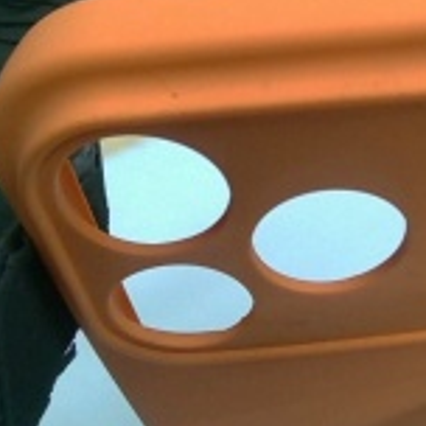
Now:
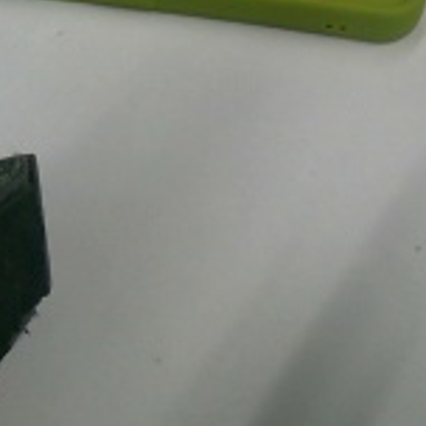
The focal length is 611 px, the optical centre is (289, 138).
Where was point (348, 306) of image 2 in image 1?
out of view
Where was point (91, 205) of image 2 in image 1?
out of view
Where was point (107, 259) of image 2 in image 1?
out of view
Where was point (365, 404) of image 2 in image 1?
out of view
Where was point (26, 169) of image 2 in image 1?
on the gripper
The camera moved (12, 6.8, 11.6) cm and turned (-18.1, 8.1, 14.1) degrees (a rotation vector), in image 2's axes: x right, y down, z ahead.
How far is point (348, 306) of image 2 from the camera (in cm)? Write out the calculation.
Match in image 1: out of view, so can't triangulate
Depth by eye ≈ 15.7 cm
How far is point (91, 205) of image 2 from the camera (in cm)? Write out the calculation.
Match in image 1: out of view, so can't triangulate
Depth by eye ≈ 16.4 cm
